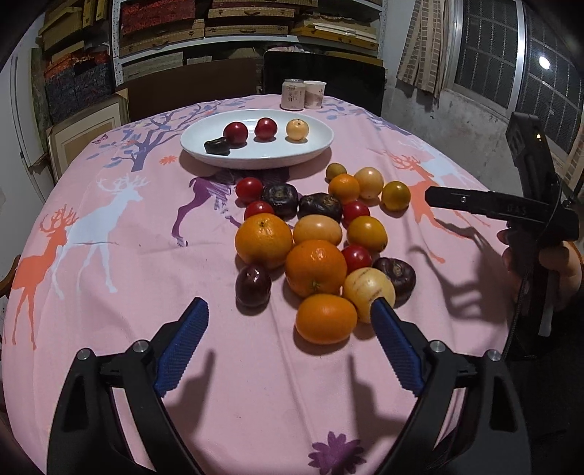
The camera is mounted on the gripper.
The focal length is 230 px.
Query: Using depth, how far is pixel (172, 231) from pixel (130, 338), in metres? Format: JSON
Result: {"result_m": 0.120}
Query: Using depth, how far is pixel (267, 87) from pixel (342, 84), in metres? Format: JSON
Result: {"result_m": 0.565}
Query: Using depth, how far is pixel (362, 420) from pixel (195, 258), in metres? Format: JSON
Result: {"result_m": 0.186}
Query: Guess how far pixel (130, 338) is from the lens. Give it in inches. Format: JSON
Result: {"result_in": 4.9}
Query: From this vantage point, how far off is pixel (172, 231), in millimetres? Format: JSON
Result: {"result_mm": 213}
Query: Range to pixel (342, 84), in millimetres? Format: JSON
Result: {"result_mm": 1298}
